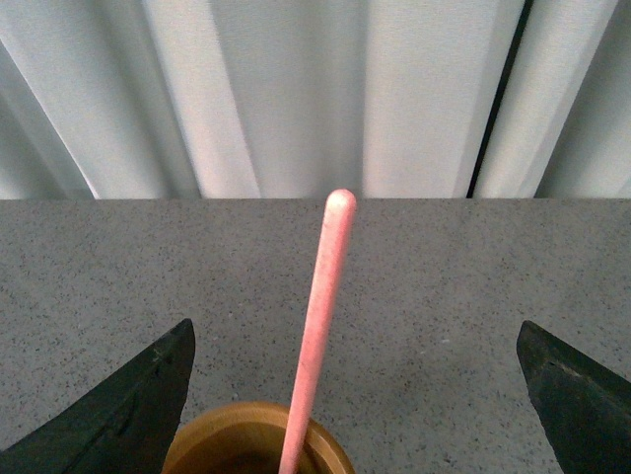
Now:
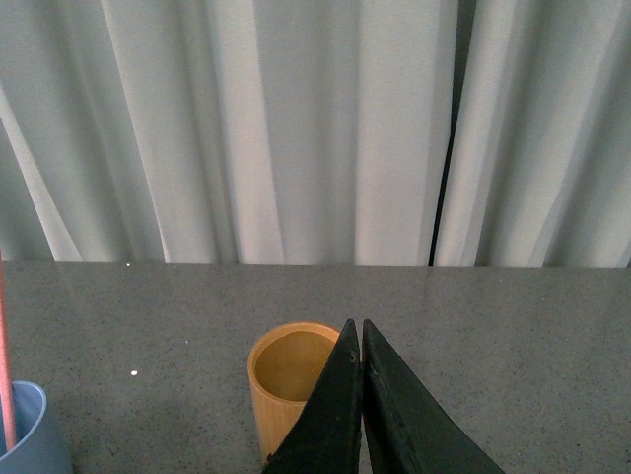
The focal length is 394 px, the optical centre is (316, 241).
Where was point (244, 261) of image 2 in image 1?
[204, 195]
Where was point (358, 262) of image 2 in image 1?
[367, 194]
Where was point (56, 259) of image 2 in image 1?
out of view
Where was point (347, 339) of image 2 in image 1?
on the gripper
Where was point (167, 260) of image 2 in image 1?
[95, 196]
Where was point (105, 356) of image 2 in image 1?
out of view
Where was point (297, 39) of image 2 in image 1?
out of view
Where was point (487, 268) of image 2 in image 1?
[557, 200]
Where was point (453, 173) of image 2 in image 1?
[529, 50]
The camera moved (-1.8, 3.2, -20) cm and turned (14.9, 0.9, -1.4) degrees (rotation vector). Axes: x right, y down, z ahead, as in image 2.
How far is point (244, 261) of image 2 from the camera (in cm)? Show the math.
In image 1: (204, 195)
Lens distortion: small
Without the rotation = (204, 195) rotated by (-14.9, -0.9, 1.4) degrees = (197, 295)
Shift in x = 197 - 244 = -47 px
Pixels from centre = 197 - 316 = -119 px
Depth = (focal length * move right - pixels from centre * move ahead) / shift = (394 * (-1.8) - (-119) * (-20)) / (-47) = (-709.2 - 2380) / (-47) = -3089.2 / (-47) = 65.7 cm
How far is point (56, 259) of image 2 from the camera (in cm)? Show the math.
In image 1: out of view, so can't triangulate
Depth ≈ 66.9 cm
